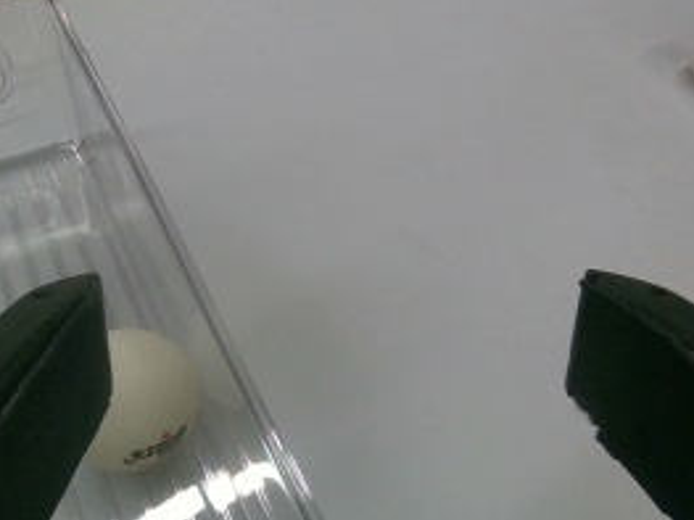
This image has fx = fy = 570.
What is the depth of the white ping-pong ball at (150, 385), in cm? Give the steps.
Physical size: about 3.8 cm
Endpoints: (136, 469), (159, 334)
Size in pixels = sqrt((159 - 136)^2 + (469 - 334)^2) = 137 px
Depth = focal length * physical size / size in pixels = 570 * 3.8 / 137 = 15.8 cm
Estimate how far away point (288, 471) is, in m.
0.18
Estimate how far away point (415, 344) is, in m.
0.21
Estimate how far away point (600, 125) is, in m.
0.29
